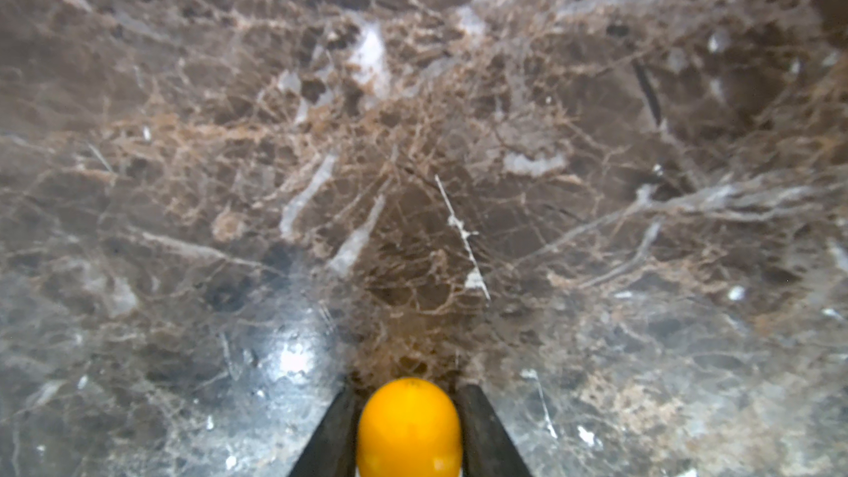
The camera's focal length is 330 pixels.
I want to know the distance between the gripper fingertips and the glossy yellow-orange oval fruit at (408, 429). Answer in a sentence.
The gap is 1.7 cm.

